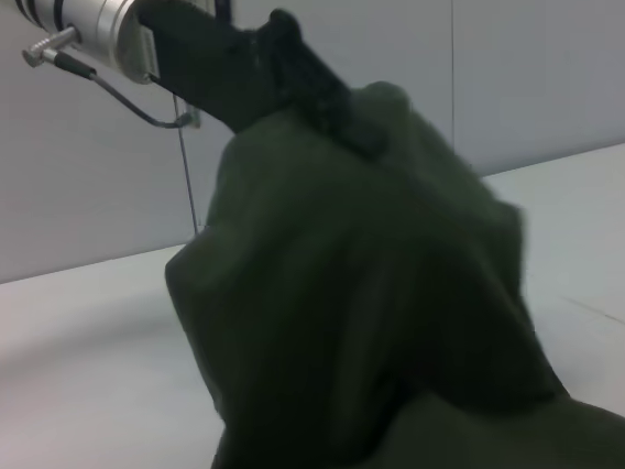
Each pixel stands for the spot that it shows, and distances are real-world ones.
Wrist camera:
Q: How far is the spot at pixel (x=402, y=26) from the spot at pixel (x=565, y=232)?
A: From the spot at pixel (x=402, y=26) to the spot at pixel (x=565, y=232) it is 34.4cm.
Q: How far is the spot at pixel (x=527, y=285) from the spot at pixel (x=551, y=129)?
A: From the spot at pixel (x=527, y=285) to the spot at pixel (x=551, y=129) it is 51.5cm.
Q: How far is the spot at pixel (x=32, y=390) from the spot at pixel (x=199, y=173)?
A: From the spot at pixel (x=32, y=390) to the spot at pixel (x=199, y=173) it is 36.3cm.
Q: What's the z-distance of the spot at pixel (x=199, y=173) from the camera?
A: Measured from the camera, the spot at pixel (x=199, y=173) is 79.9cm away.
